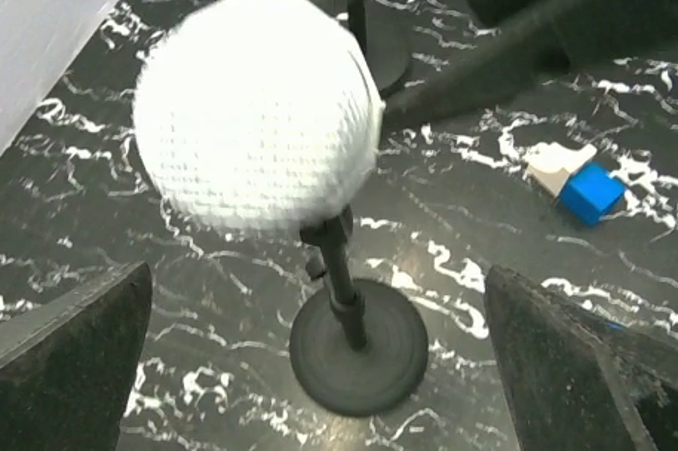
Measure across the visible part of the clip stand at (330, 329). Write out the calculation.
True span ≈ 10.5 cm
Opposite edges: (290, 357), (392, 288)
Span in the image = √((392 − 290)² + (357 − 288)²) = 123 px
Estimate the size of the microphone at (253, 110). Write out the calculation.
True span ≈ 4.4 cm
Opposite edges: (208, 6), (305, 228)
Span in the image = √((305 − 208)² + (228 − 6)²) = 242 px
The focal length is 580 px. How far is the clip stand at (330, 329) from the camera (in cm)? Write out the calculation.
Distance = focal length × true span ÷ span in the image = 580 × 10.5 ÷ 123 = 49.5 cm
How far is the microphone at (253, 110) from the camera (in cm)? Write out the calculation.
Distance = focal length × true span ÷ span in the image = 580 × 4.4 ÷ 242 = 10.5 cm
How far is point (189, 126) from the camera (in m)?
0.101
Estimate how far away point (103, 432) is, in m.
0.118
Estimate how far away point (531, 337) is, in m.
0.117
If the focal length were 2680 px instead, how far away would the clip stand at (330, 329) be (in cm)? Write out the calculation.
Distance = focal length × true span ÷ span in the image = 2680 × 10.5 ÷ 123 = 228.8 cm
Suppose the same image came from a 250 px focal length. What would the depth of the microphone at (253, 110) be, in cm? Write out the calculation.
Distance = focal length × true span ÷ span in the image = 250 × 4.4 ÷ 242 = 4.5 cm
